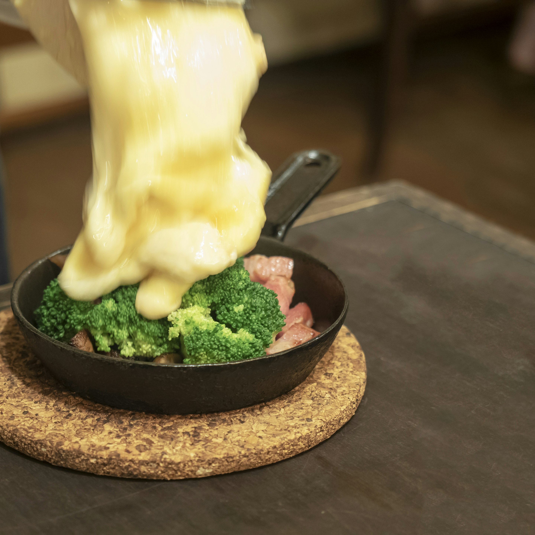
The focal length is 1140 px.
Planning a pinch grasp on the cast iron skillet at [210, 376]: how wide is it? 13.0 centimeters
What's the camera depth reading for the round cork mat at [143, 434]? 51.1 centimeters
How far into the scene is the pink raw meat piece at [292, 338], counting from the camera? 55.1 centimeters
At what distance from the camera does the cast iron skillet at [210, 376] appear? 50.0 centimeters
